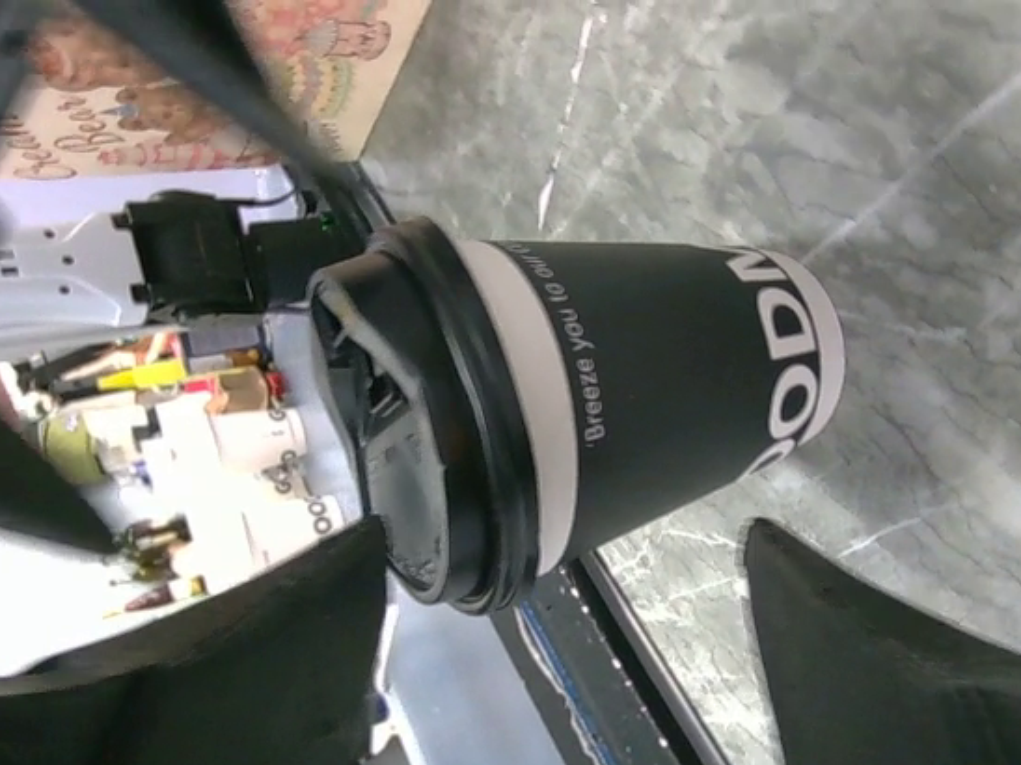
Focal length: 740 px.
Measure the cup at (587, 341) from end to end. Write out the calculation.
Actual size ≈ 11.7 cm
Edge pixels: (360, 462), (762, 249)
Size in pixels = √((762 - 360)² + (462 - 249)²) = 455 px
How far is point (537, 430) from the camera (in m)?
0.13
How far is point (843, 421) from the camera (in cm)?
20.4
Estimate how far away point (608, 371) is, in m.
0.14
